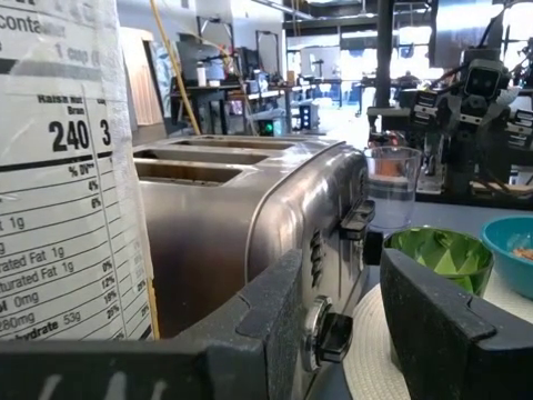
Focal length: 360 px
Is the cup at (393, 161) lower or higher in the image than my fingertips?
In the image, the cup at (393, 161) appears higher than the fingertips.
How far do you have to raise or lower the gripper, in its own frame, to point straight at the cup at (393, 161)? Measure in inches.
The gripper should go 2.4 in down.
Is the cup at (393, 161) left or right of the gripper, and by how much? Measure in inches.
Should be 3.8 in right.
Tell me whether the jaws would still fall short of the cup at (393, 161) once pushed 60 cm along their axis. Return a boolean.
false
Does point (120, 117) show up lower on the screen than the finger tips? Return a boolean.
False.
